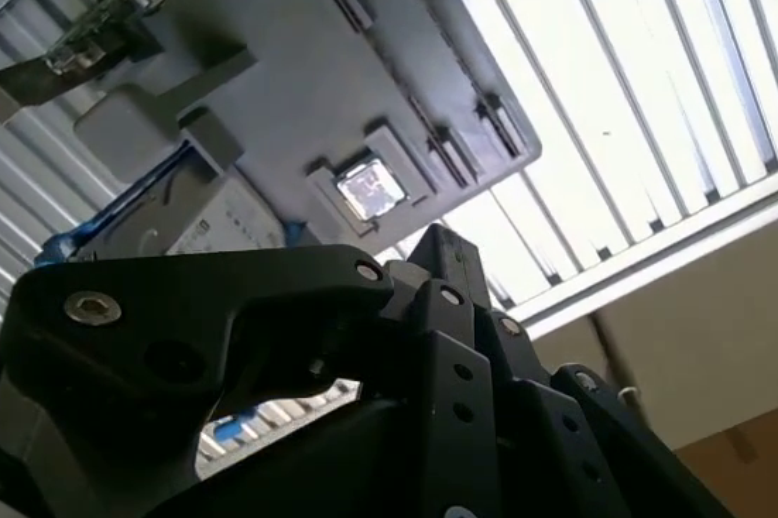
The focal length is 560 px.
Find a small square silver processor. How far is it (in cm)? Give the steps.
Position in the image: (369, 188)
Endpoints: (354, 168), (387, 212)
Size in pixels = sqrt((387 - 354)^2 + (212 - 168)^2) = 55 px
True size: about 3.5 cm
Distance from the camera = focal length * true size / size in pixels = 560 * 3.5 / 55 = 35.6 cm
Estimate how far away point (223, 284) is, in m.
0.087
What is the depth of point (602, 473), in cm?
8.2
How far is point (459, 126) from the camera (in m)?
0.342
